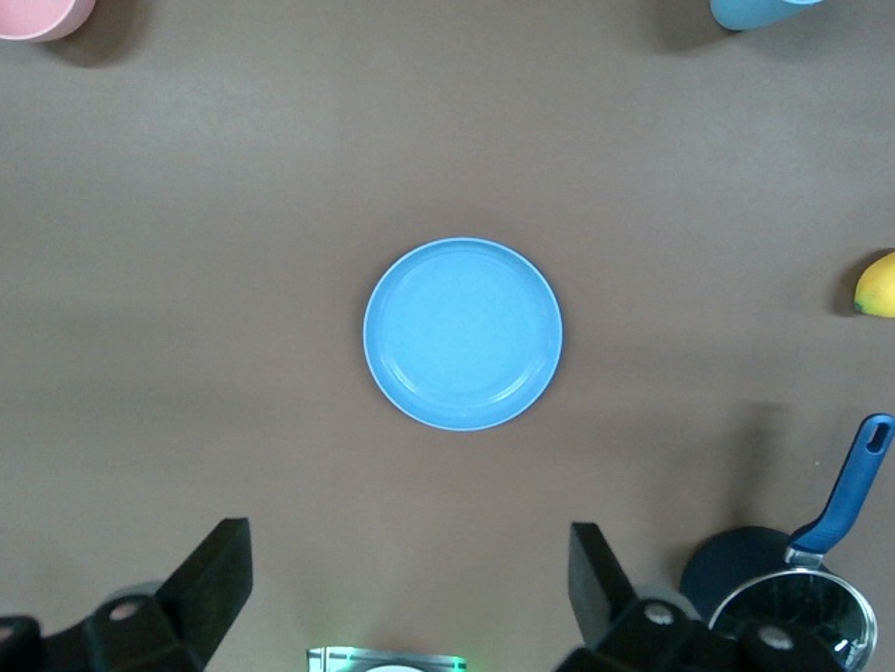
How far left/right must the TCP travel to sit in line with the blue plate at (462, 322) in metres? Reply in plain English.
The sideways correction needed to align the end effector with the blue plate is 0.026m to the right.
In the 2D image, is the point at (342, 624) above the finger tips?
No.
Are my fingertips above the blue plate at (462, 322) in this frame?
No.
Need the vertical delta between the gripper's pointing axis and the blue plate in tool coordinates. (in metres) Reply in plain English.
The up/down offset of the blue plate from the tool axis, in the gripper frame, is 0.029m up.
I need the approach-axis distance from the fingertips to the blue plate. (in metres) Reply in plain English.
Along the gripper's pointing direction, the blue plate lies ahead of the fingertips by 0.403m.
